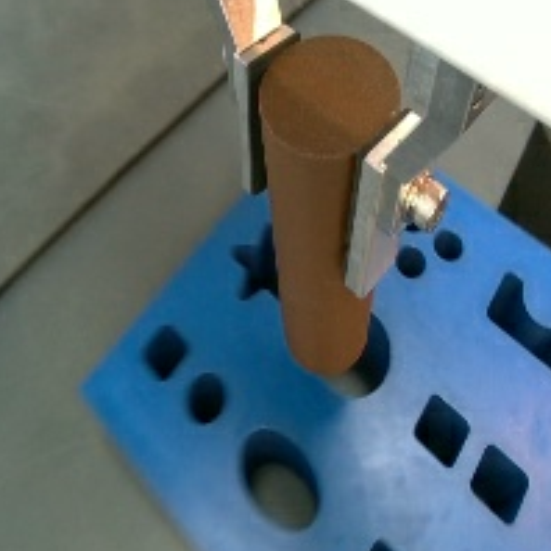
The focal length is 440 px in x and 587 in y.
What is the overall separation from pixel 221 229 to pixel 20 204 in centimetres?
16.8

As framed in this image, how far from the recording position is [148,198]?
1.199 feet

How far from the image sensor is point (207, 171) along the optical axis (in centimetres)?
37.4

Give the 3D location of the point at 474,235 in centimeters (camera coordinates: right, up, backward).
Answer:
(12.4, 1.9, -26.8)

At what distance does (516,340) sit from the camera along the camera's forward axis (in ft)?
0.856

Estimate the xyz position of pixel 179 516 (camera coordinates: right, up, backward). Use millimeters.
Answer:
(-46, -87, -207)

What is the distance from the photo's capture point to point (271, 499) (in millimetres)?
253

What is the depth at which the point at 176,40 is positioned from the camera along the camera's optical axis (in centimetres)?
39.0

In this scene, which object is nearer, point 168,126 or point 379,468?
point 379,468

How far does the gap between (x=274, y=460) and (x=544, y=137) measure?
0.234 meters

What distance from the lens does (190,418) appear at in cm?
22.9

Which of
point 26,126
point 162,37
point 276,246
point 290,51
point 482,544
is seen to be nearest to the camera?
point 290,51

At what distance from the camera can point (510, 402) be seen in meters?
0.222

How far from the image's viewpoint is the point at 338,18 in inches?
17.92

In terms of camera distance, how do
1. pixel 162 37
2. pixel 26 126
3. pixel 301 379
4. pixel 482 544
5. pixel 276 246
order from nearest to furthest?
pixel 276 246 < pixel 482 544 < pixel 301 379 < pixel 26 126 < pixel 162 37

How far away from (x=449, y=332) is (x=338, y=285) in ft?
0.391

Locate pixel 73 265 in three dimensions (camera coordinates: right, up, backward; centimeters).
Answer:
(-15.5, 0.5, -33.9)

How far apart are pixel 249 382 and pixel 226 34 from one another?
0.141 metres

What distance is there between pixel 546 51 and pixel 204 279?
0.711 feet

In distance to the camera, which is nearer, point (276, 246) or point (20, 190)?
point (276, 246)

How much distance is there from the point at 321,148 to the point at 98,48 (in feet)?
1.002

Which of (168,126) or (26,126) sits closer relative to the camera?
(26,126)

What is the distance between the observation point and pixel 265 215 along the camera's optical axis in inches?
11.12
